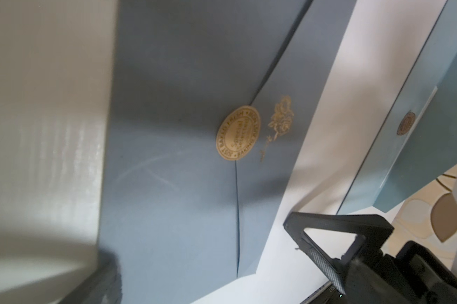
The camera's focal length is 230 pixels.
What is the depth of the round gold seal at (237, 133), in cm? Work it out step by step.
True size ~ 2.7 cm
Endpoints: (223, 157), (254, 108)
Apparent size = sqrt((254 - 223)**2 + (157 - 108)**2) = 58 px
Distance from the camera = focal length * true size / apparent size = 230 * 2.7 / 58 = 10.7 cm
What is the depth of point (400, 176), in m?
0.311
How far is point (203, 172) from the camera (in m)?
0.110
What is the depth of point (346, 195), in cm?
25.7
